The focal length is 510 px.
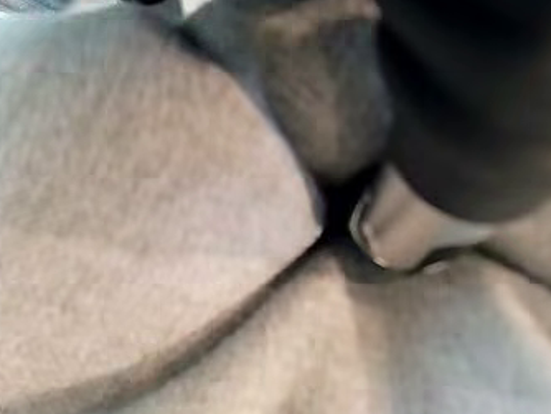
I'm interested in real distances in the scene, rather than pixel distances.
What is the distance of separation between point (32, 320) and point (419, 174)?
0.205 feet

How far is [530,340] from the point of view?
3.47 inches

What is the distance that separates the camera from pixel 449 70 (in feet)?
0.203

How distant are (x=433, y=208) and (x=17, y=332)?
66mm

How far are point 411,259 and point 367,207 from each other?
0.040ft

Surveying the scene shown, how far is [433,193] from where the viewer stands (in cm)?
8.1

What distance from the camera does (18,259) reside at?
81 mm

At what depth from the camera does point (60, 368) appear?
0.083m

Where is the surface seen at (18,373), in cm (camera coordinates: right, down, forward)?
(-3.8, 2.5, 8.3)

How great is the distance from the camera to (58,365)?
0.271ft

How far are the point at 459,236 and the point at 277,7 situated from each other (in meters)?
0.051

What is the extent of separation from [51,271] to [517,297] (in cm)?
7.7

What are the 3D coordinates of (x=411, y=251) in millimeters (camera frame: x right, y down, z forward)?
(24, 8, 89)

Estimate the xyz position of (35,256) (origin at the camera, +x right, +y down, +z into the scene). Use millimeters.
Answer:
(-35, 7, 81)

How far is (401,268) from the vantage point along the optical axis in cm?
9.4

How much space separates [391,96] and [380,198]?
0.020 m

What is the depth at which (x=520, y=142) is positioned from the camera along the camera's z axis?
0.210ft

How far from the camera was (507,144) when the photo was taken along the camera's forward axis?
6.5 centimetres
